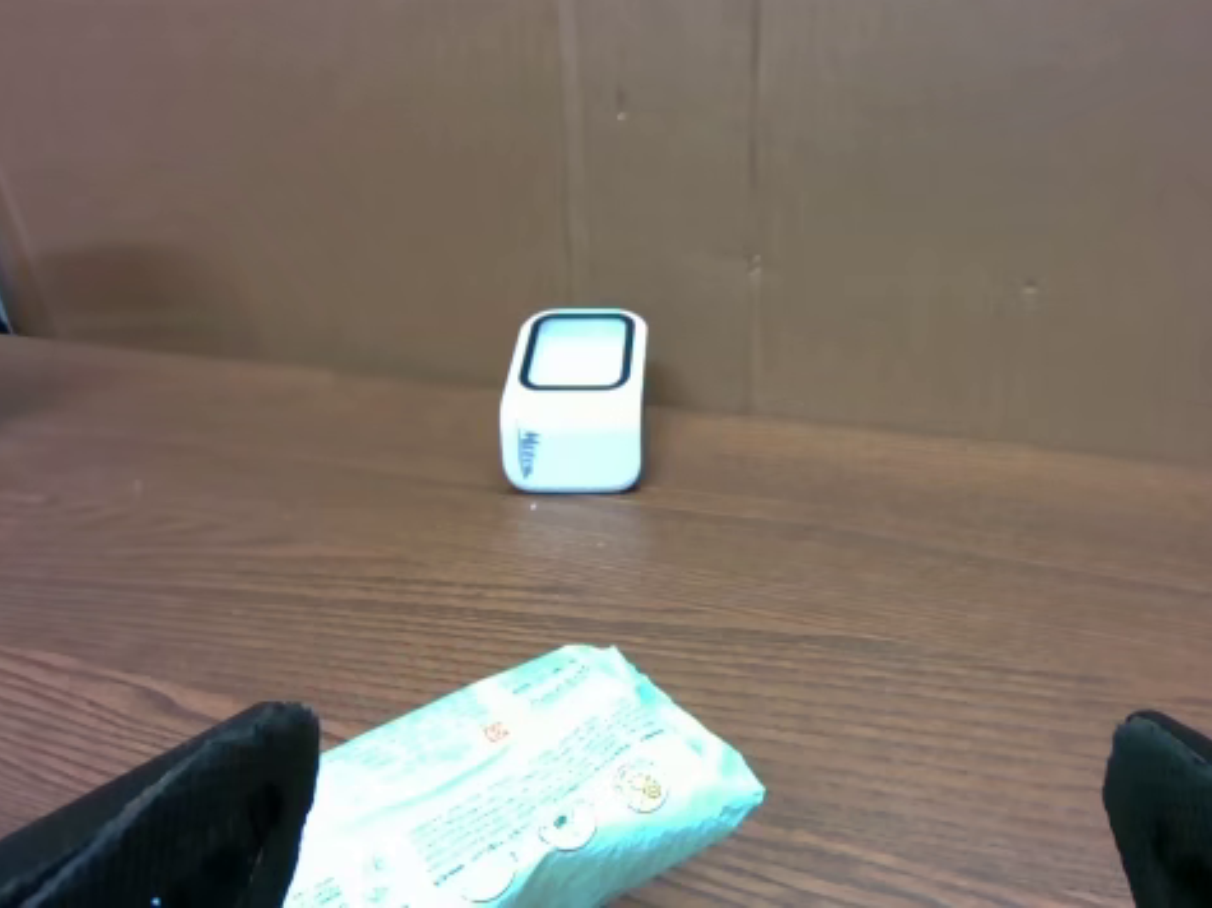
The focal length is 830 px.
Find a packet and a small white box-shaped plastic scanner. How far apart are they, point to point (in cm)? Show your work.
Packet: at (544, 789), depth: about 18.7 cm
Small white box-shaped plastic scanner: at (572, 399), depth: about 52.2 cm
Difference across the image: about 11.9 cm
Depth difference = 52.2 - 18.7 = 33.5 cm
Straight-line distance = sqrt(difference across the image^2 + depth difference^2) = sqrt(11.9^2 + 33.5^2) = 35.6 cm
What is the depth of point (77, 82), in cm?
73.5
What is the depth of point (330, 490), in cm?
54.2
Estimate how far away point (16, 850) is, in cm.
6.1
